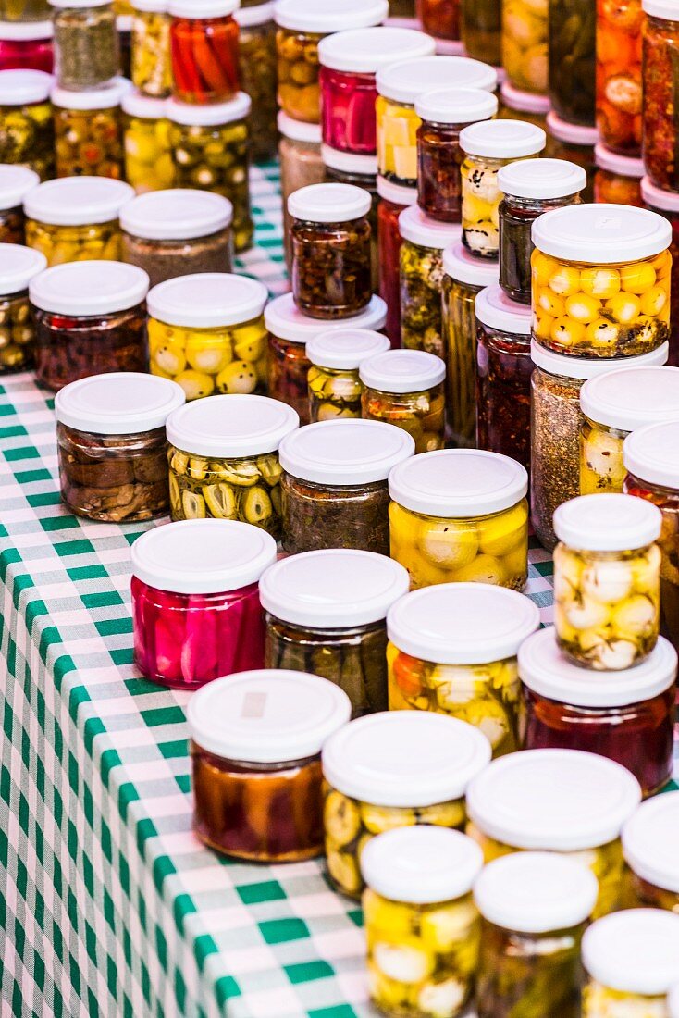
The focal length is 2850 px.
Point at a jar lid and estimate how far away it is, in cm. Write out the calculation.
Position in the image: (553, 800)
Opposite edges: (467, 800), (640, 798)
Span in pixels = √((640 − 467)² + (800 − 798)²) = 173 px
Physical span ≈ 8.5 cm
Distance from the camera = focal length × physical span / span in pixels = 2850 × 8.5 / 173 = 140.0 cm
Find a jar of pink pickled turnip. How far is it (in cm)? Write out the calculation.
Position in the image: (200, 601)
Opposite edges: (179, 689), (218, 519)
Span in pixels = √((218 − 179)² + (689 − 519)²) = 174 px
Physical span ≈ 10.0 cm
Distance from the camera = focal length × physical span / span in pixels = 2850 × 10.0 / 174 = 163.8 cm
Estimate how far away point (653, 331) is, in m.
1.68
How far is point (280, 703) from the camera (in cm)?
150.9
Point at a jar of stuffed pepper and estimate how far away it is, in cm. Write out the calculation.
Position in the image: (262, 763)
Opposite edges: (227, 612), (252, 861)
Span in pixels = √((252 − 227)² + (861 − 612)²) = 250 px
Physical span ≈ 13.0 cm
Distance from the camera = focal length × physical span / span in pixels = 2850 × 13.0 / 250 = 148.2 cm
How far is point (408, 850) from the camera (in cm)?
137.9
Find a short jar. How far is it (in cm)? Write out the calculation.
Position in the image: (333, 619)
Opposite edges: (306, 552), (372, 713)
Span in pixels = √((372 − 306)² + (713 − 552)²) = 174 px
Physical span ≈ 9.6 cm
Distance from the camera = focal length × physical span / span in pixels = 2850 × 9.6 / 174 = 157.2 cm
